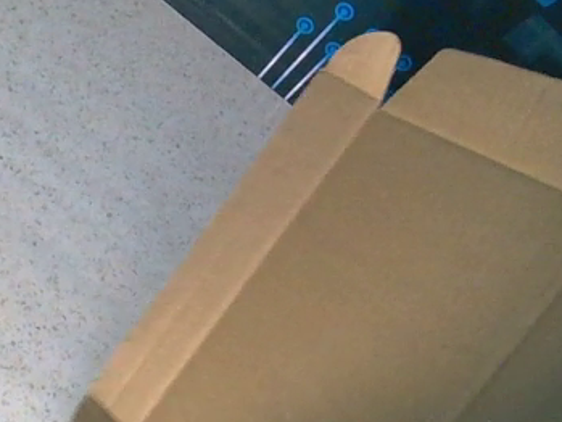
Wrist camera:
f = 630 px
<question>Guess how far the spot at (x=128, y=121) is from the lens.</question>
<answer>56.9 centimeters</answer>
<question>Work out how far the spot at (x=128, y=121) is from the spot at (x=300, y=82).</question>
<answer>19.5 centimeters</answer>
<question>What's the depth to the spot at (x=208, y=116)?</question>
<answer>62.3 centimeters</answer>
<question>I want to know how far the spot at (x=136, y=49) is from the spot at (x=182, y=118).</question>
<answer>8.3 centimeters</answer>
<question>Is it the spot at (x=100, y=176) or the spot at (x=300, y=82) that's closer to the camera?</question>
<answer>The spot at (x=100, y=176)</answer>
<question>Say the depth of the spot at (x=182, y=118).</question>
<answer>60.5 centimeters</answer>
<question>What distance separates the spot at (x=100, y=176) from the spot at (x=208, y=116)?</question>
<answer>13.9 centimeters</answer>
